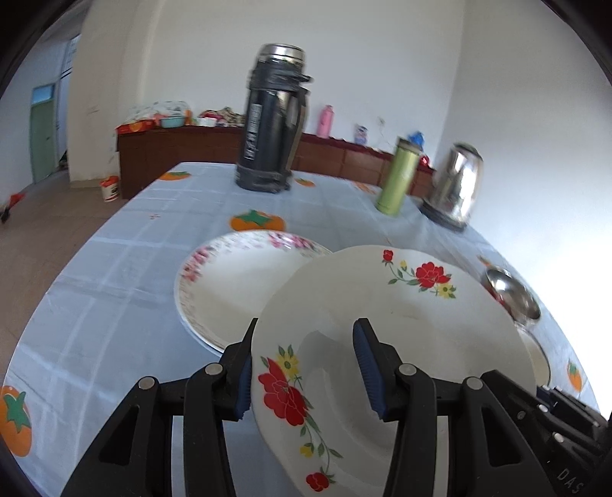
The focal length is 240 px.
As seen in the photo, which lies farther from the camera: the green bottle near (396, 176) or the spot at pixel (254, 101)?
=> That would be the green bottle near (396, 176).
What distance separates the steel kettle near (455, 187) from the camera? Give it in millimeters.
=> Close to 526 mm.
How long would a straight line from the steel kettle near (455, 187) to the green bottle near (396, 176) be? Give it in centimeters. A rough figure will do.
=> Looks like 21 cm.
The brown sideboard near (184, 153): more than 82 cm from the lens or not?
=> yes
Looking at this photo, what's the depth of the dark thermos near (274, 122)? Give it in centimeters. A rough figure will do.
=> That's 40 cm.
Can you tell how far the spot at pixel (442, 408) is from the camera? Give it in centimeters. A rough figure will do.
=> Approximately 6 cm.
